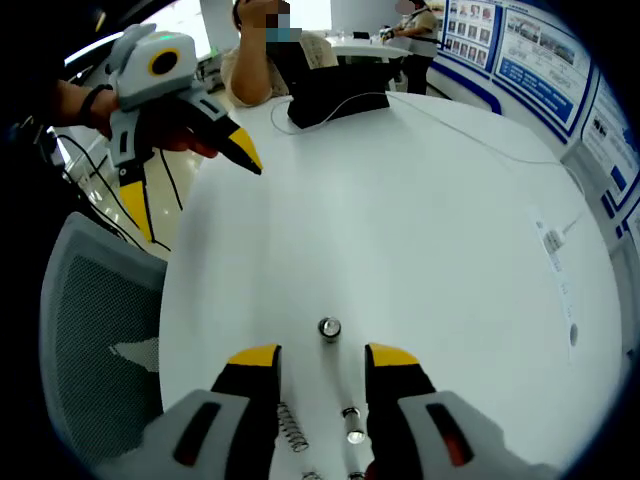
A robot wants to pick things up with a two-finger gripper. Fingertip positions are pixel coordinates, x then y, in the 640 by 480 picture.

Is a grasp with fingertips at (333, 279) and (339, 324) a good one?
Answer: No

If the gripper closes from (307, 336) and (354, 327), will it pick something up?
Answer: Yes

